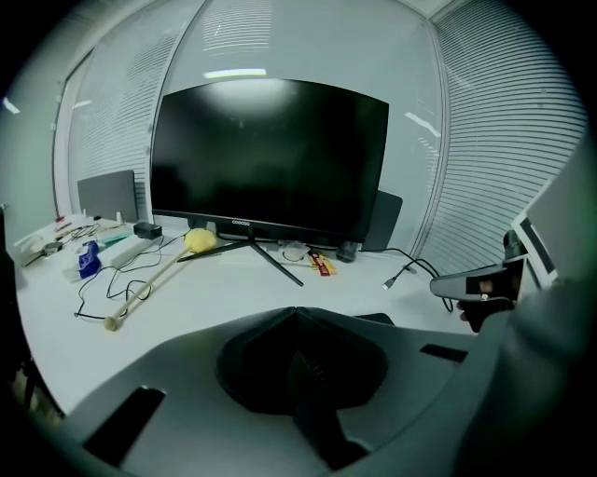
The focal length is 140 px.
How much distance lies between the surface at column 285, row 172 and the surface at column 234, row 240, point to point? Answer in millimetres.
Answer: 275mm
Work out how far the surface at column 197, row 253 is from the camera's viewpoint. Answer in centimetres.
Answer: 33.2cm
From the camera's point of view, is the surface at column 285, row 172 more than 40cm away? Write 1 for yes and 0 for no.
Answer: 0
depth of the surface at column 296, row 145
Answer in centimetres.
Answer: 26.3cm
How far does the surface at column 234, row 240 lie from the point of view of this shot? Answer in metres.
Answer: 0.432m
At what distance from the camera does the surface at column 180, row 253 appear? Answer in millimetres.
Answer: 288mm
